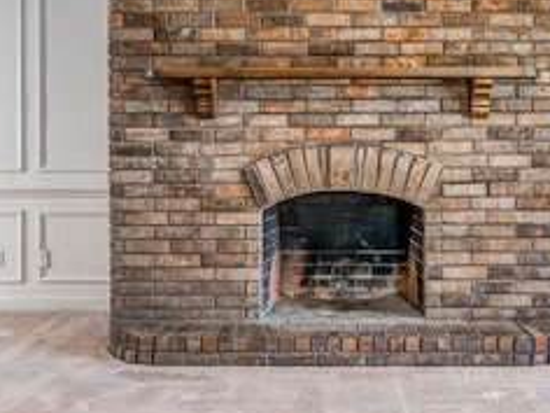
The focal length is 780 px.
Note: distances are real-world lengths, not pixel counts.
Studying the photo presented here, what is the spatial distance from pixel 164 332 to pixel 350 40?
170 cm

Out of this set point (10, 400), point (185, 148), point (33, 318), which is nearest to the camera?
point (10, 400)

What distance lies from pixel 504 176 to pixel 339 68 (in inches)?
39.7

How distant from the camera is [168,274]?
4072mm

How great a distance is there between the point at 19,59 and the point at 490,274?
3.13 m

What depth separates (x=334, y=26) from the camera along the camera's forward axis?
3.88 metres

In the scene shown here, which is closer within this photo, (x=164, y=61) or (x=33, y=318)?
(x=164, y=61)

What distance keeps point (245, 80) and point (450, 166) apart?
113 centimetres

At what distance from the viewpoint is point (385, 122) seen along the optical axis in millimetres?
3924

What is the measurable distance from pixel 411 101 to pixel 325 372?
1390 millimetres

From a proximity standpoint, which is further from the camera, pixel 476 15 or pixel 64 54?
pixel 64 54

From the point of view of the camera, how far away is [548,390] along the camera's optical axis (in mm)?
3338

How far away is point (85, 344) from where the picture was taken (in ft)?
14.0

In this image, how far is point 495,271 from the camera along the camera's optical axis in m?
3.94

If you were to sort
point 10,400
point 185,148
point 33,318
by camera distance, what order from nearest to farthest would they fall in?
point 10,400 → point 185,148 → point 33,318

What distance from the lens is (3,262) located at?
16.8 ft

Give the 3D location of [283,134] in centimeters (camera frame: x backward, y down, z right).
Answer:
(-397, -37, 5)

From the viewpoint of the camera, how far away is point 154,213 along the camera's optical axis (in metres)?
4.06

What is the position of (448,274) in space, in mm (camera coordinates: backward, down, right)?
(-3952, 338, 890)

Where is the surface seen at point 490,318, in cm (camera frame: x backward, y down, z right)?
(-395, 56, 110)

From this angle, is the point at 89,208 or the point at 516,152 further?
the point at 89,208

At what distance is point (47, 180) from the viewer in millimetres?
5042

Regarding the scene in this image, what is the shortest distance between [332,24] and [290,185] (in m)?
0.84
